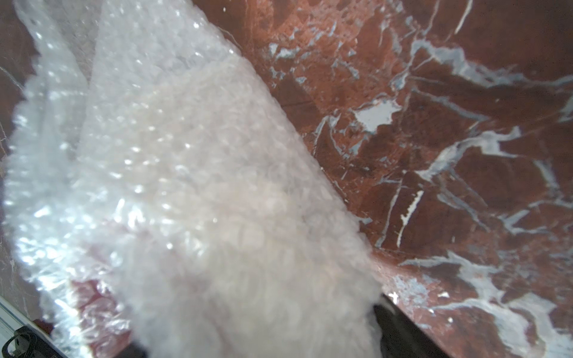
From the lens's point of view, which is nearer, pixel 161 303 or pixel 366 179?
pixel 161 303

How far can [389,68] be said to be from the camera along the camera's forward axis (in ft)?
0.343

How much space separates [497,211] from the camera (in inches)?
3.85

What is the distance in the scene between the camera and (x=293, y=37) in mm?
118

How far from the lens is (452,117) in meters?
0.099

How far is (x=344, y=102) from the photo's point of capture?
113mm

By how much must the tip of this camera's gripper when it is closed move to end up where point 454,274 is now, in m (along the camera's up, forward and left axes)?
(0.004, 0.012, -0.093)

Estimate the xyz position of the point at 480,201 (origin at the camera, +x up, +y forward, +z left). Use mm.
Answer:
(-10, 100, -100)

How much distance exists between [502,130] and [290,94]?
105 mm

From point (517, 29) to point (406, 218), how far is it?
0.297ft

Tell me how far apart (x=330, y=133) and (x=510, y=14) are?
0.286 ft

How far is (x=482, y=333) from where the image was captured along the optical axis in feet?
0.349

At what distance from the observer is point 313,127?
0.397 ft

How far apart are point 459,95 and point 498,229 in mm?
65

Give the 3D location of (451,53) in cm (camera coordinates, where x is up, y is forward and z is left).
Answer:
(5.6, 9.5, -8.2)

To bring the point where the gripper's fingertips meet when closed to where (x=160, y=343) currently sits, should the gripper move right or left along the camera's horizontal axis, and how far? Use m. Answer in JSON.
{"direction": "left", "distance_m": 0.041}

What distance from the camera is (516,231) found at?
9.6 cm

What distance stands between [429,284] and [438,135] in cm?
7.6

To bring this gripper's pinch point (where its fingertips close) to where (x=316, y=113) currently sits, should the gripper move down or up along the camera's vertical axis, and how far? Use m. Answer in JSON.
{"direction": "up", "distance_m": 0.088}

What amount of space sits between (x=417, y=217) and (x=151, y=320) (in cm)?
12.8

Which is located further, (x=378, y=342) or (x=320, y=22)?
(x=320, y=22)

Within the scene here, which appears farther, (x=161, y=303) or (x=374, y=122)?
(x=374, y=122)

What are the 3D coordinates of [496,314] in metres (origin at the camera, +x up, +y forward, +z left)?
(-0.064, 0.103, -0.112)

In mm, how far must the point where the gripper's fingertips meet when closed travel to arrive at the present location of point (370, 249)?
60

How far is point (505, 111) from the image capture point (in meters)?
0.092
